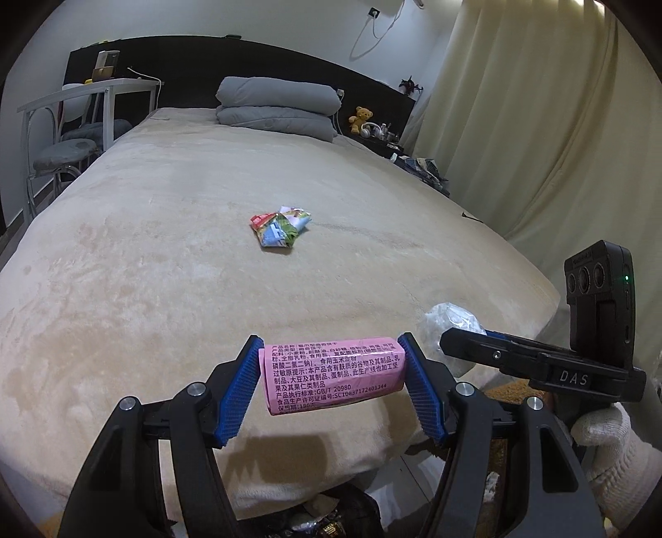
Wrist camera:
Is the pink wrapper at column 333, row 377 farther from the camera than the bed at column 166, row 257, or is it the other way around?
the bed
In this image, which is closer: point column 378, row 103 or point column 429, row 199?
point column 429, row 199
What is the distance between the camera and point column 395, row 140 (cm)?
roughly 211.0 cm
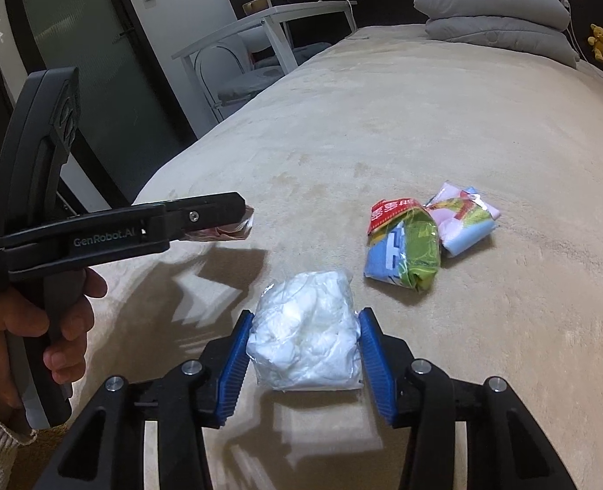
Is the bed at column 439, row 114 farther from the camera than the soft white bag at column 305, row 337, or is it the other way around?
the bed
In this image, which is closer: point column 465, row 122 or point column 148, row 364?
point column 148, row 364
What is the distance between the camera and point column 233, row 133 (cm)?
roughly 39.3 cm
